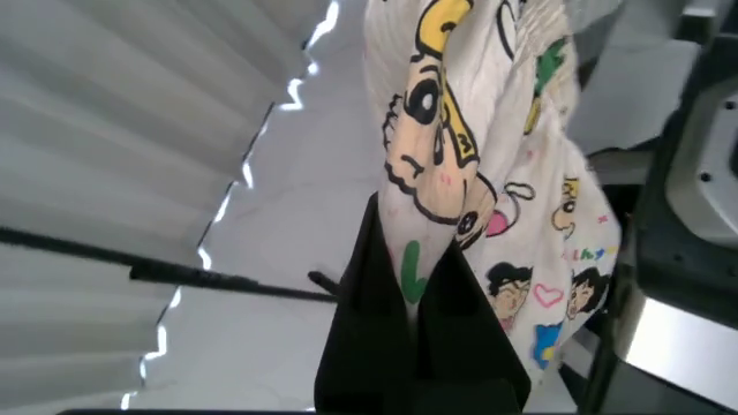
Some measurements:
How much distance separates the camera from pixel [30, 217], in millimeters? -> 1003 mm
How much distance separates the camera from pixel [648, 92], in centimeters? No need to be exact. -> 102 cm
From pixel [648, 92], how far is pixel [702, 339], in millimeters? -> 1035 mm
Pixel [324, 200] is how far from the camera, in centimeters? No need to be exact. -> 140 cm
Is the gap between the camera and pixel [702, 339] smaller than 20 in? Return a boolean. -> true
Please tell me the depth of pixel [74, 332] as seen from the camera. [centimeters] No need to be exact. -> 123 cm
